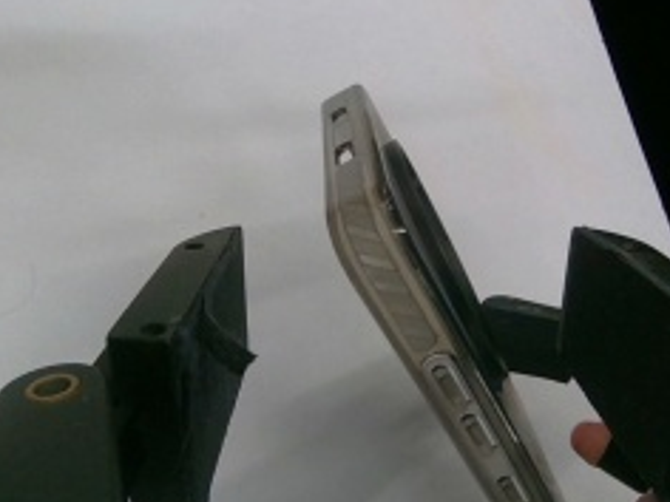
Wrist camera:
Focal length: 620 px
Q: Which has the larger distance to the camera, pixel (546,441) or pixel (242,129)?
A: pixel (546,441)
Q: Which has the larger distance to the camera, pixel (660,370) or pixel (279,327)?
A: pixel (279,327)
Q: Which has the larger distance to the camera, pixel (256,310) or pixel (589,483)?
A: pixel (589,483)
